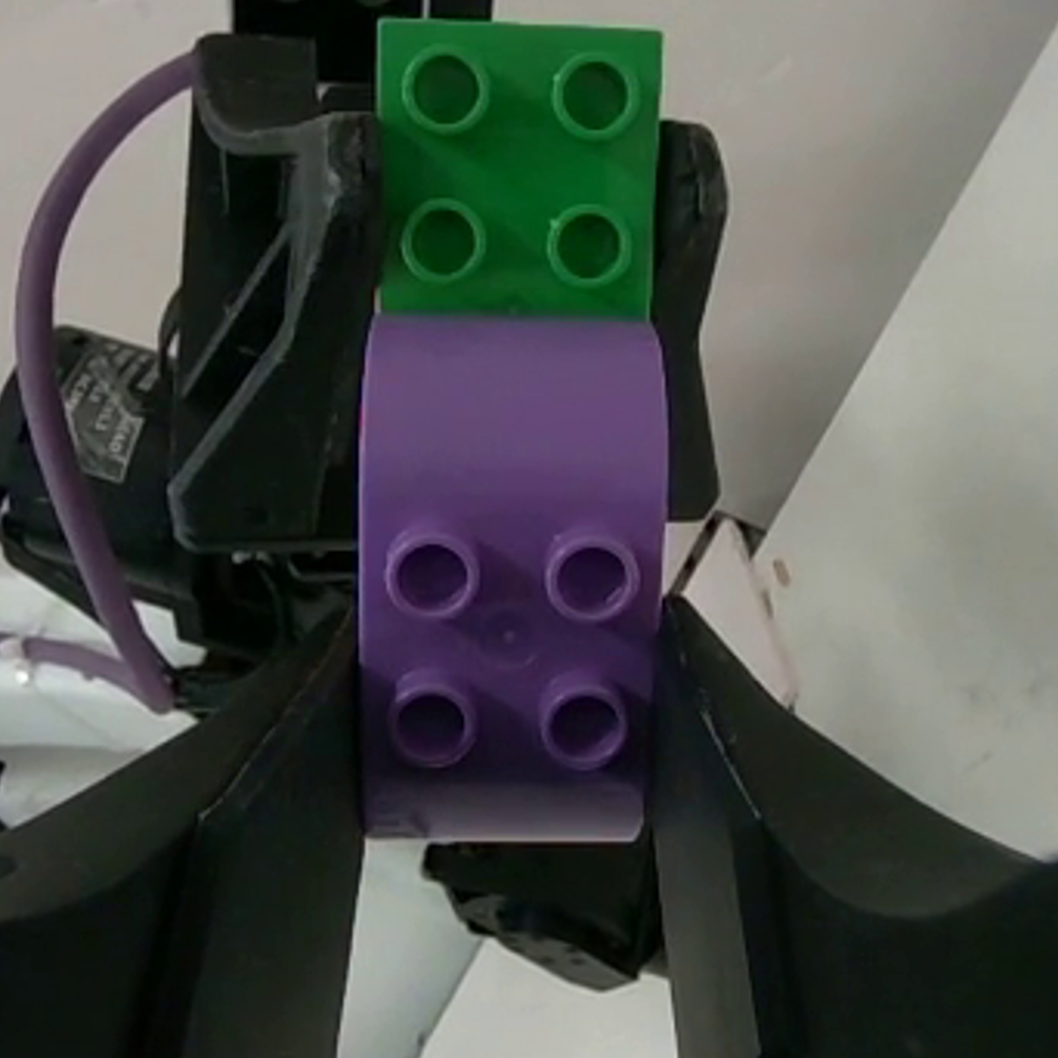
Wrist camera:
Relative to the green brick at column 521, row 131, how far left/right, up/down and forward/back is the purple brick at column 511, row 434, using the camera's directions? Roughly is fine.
Left by 0.00 m, down by 0.03 m and back by 0.01 m.

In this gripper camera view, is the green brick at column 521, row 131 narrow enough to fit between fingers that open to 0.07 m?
Yes.

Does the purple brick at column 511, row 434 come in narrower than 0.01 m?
No.

